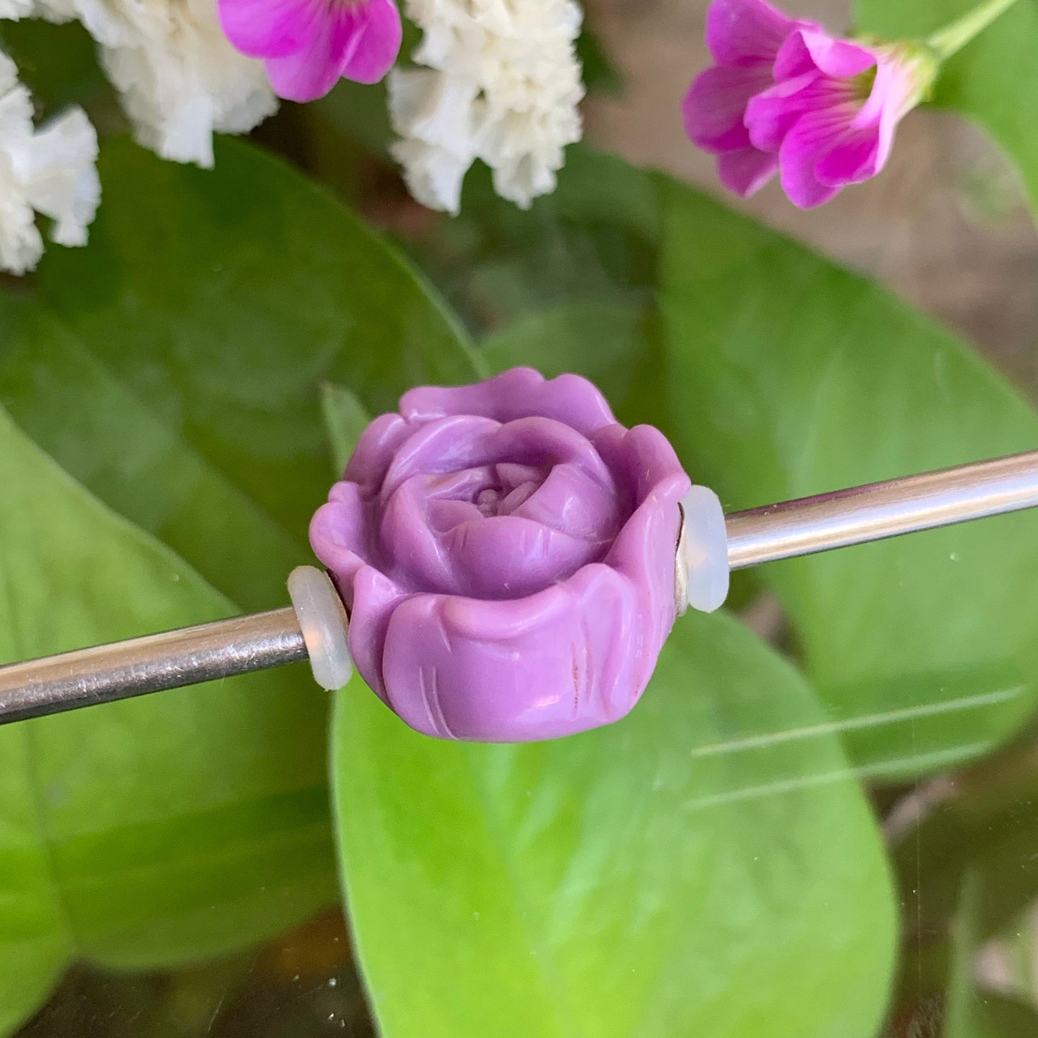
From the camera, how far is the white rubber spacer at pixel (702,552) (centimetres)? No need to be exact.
Approximately 6 cm.
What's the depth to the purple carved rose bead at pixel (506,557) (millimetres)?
Approximately 52 mm.
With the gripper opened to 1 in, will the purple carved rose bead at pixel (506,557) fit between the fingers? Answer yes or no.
Yes.
